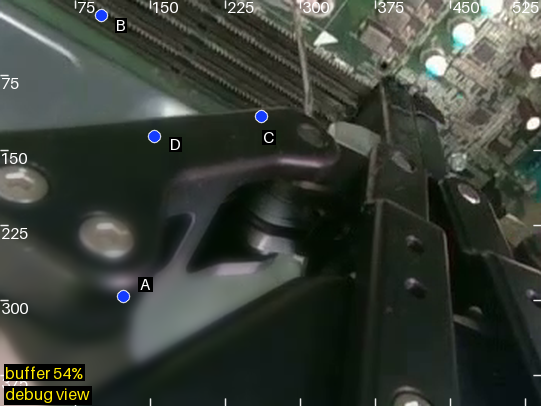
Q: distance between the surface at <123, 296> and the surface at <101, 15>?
roughly 17cm
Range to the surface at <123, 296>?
roughly 7cm
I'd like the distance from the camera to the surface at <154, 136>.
roughly 9cm
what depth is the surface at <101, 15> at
roughly 22cm
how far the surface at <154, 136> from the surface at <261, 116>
roughly 2cm
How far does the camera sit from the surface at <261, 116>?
roughly 11cm
